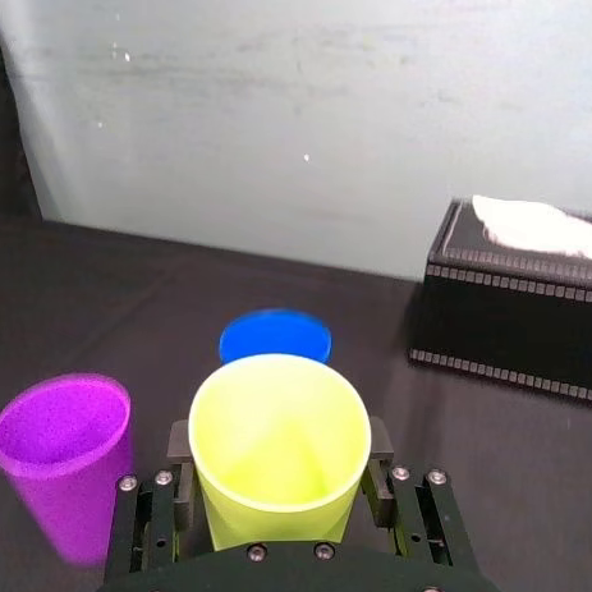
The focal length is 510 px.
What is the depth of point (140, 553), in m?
0.142
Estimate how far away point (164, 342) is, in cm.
43.6
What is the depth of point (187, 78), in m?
0.795
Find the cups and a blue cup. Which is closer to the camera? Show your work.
Cups: pixel (280, 435), depth ~ 18.9 cm
Blue cup: pixel (274, 339), depth ~ 31.8 cm
Depths: 18.9 < 31.8
Closer to the camera: cups
